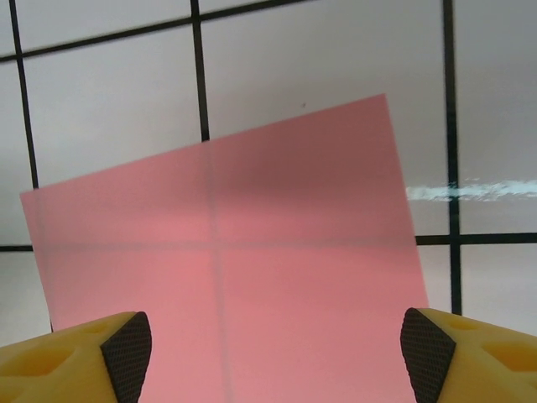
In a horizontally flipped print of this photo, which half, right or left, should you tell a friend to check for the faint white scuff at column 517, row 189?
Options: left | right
left
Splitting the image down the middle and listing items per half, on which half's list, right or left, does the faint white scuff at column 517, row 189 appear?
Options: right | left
right
